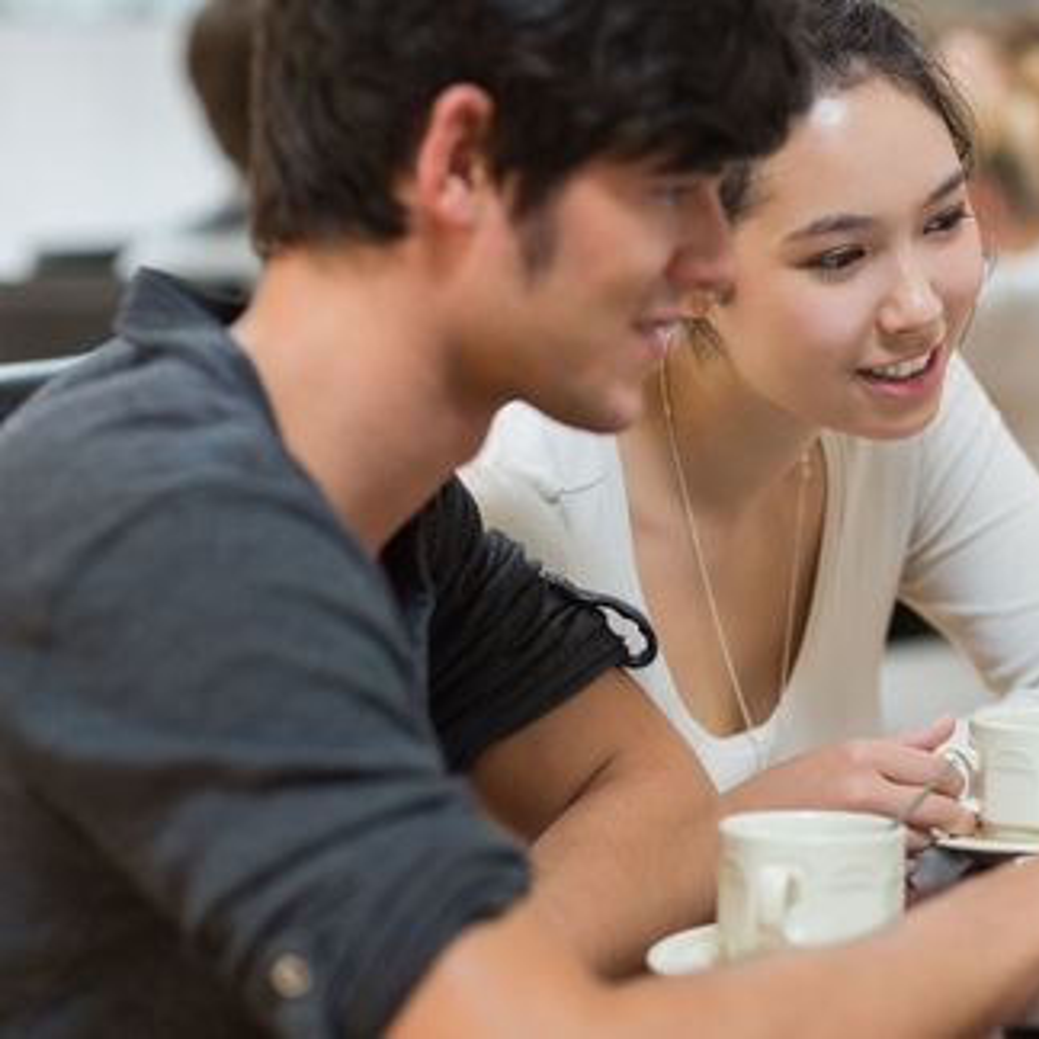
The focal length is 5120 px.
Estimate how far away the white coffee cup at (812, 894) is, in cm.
228.5
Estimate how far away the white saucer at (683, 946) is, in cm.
235.1
